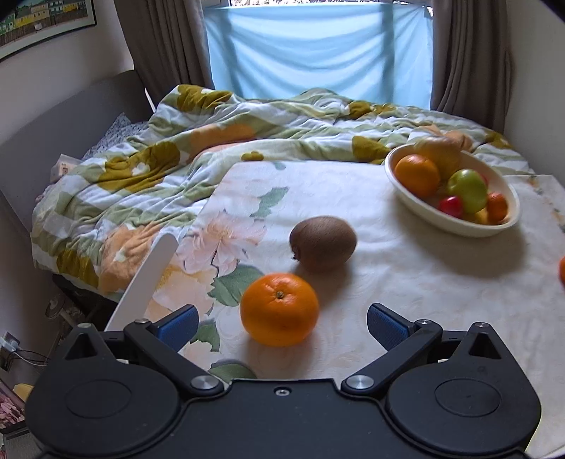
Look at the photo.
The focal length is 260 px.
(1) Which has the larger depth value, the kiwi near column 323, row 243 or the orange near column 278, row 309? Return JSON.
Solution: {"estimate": "kiwi"}
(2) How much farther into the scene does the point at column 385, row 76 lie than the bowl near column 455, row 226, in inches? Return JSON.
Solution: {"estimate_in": 37.8}
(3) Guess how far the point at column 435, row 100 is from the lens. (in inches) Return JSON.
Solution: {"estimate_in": 44.0}
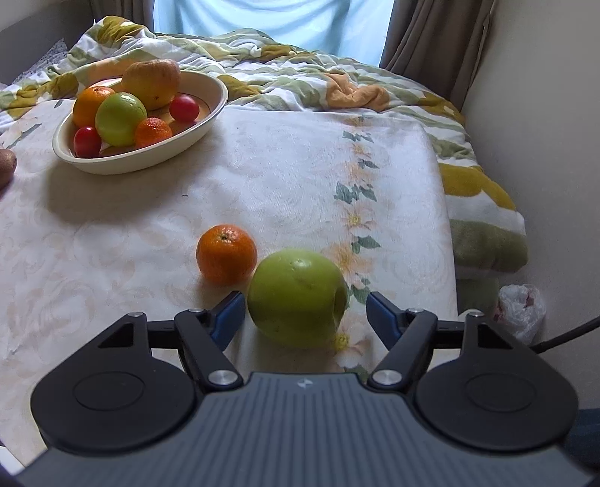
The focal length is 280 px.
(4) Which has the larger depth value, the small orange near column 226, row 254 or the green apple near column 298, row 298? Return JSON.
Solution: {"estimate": "small orange"}
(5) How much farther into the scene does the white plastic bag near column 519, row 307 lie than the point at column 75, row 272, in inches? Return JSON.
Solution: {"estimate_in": 13.2}
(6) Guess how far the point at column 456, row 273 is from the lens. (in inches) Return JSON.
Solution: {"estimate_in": 16.3}
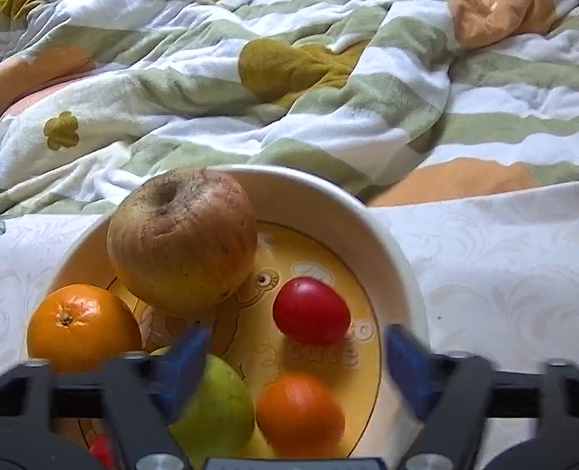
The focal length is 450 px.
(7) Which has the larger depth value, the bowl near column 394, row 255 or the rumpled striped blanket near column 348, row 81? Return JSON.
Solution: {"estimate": "rumpled striped blanket"}
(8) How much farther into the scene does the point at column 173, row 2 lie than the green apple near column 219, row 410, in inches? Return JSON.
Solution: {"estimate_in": 22.9}
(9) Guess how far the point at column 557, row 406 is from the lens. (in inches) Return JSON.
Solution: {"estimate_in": 2.7}
